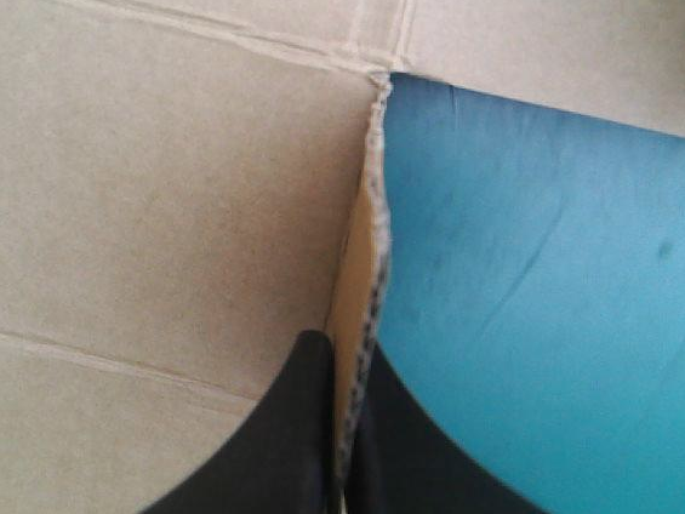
> Compute the depth difference, the spot at 480,381 minus the spot at 395,22. Answer in cm. Round it. Use a full sentence.
From the viewpoint, the spot at 480,381 is farther than the spot at 395,22 by approximately 4 cm.
> Tell me the distance between the camera and the spot at 344,217. Answer in cm. Round it. Use a full sentence.
Along the camera's viewing axis, the spot at 344,217 is 18 cm out.
> How far away from the viewer does the spot at 83,119 sit? Answer in cm. Round it. Use a full sentence.
The camera sees the spot at 83,119 at a depth of 17 cm.
> Tell me the distance between the camera and the spot at 541,86. Answer in cm. Round it. Use a full sentence.
From where the picture was taken, the spot at 541,86 is about 17 cm away.
> Between the spot at 675,434 and the spot at 241,136, what's closest to the camera? Use a full sentence.
Comparing the spot at 675,434 with the spot at 241,136, the nearer to the camera is the spot at 241,136.
> What is the distance between the spot at 480,381 and the spot at 241,136, measured point to point? Answer in cm. Round it. Use a full sentence.
Taking depth into account, the spot at 480,381 and the spot at 241,136 are 11 cm apart.
> How much distance lies between the spot at 83,119 and the spot at 675,434, point to point? Answer in cm. Round it. Use a full sentence.
The distance separating the spot at 83,119 and the spot at 675,434 is roughly 21 cm.
